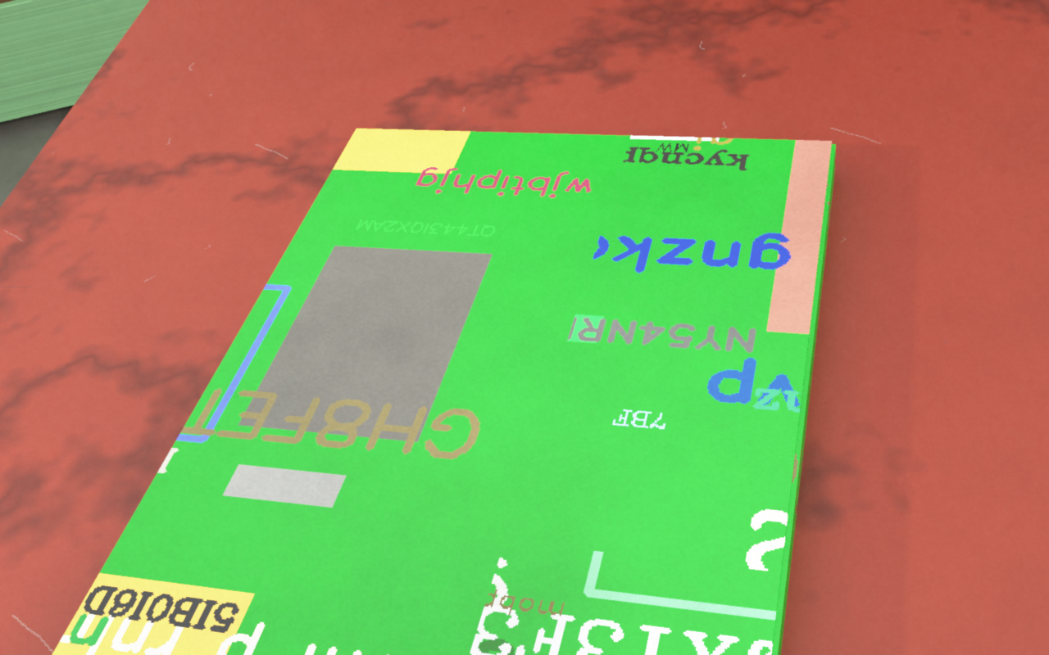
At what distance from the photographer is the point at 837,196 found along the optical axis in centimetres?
32.1

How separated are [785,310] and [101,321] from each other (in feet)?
0.558

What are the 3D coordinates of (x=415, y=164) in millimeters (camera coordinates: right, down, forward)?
(-29, -43, 339)

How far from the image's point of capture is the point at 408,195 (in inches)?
12.95

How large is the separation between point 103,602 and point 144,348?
0.085 m

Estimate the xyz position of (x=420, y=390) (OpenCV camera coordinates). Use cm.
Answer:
(-2.2, 1.4, 27.5)

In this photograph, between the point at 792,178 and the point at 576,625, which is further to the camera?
the point at 792,178

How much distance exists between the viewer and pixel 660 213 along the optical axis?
0.310 meters

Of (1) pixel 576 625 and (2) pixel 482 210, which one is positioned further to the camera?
(2) pixel 482 210

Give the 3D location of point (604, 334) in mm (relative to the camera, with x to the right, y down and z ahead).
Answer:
(18, 2, 280)

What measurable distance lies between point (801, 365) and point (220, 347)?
0.139 meters

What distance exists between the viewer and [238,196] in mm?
356

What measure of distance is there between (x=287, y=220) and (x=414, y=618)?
14.6cm

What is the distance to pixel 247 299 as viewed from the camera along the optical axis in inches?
12.67

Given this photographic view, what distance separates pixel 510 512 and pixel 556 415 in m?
0.027

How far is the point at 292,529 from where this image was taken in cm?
25.1

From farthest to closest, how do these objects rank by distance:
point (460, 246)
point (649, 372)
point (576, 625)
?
1. point (460, 246)
2. point (649, 372)
3. point (576, 625)

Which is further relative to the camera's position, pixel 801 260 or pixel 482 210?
pixel 482 210

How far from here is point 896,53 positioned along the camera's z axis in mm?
366

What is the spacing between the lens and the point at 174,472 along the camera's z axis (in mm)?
267

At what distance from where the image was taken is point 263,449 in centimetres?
26.8

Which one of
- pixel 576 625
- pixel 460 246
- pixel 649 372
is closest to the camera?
pixel 576 625

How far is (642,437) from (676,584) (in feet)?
0.120
